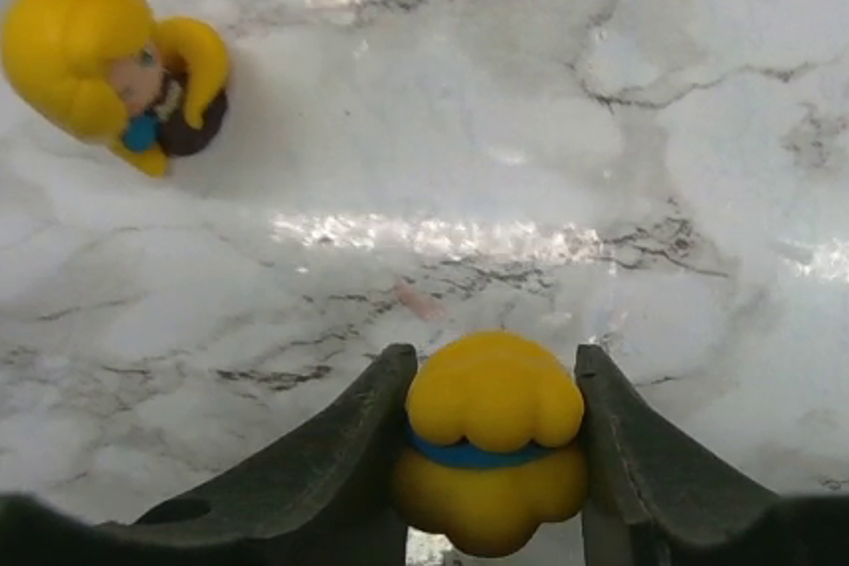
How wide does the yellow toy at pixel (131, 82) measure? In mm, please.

Just about 33 millimetres.

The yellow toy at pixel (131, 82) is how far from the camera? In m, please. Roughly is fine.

That's 0.17 metres.

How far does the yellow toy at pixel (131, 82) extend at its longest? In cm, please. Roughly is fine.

About 5 centimetres.

